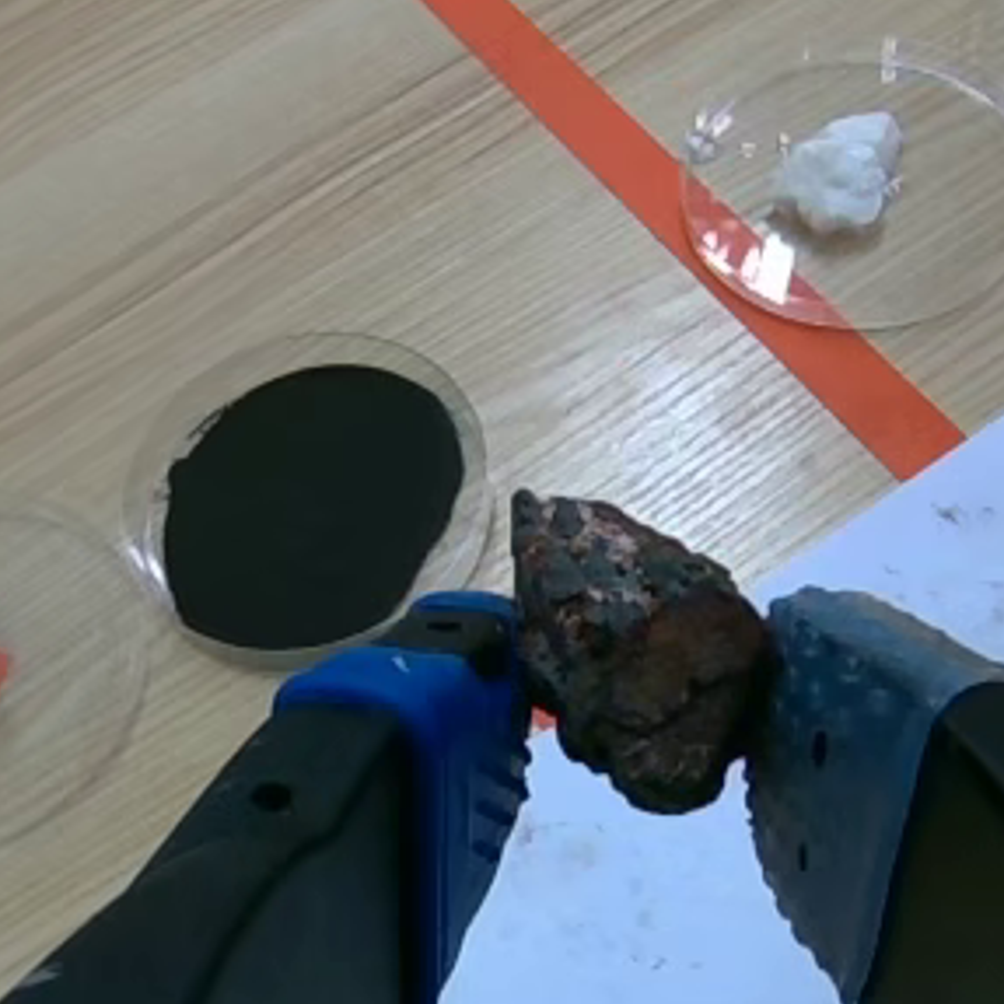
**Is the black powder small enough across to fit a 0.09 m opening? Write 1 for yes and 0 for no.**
1

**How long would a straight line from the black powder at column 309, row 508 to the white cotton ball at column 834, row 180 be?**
About 0.152 m.

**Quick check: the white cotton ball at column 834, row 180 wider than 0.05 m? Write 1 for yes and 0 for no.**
0

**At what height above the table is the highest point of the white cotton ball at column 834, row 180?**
About 0.016 m.

